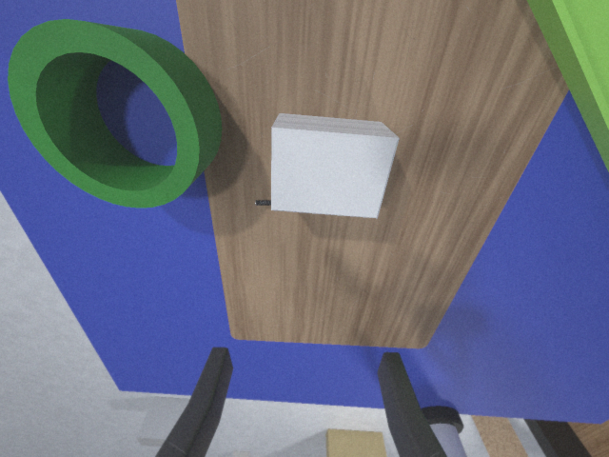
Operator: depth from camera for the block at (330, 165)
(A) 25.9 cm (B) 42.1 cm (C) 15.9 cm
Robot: (C)
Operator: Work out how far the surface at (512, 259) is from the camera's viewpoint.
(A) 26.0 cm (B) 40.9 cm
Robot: (A)
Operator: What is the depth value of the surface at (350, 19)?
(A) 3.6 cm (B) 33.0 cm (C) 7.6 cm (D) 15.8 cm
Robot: (D)
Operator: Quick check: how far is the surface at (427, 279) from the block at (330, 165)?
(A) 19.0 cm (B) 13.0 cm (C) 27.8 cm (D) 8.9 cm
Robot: (A)
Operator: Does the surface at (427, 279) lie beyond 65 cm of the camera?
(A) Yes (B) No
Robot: (B)
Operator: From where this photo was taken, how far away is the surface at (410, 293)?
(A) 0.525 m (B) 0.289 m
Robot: (B)
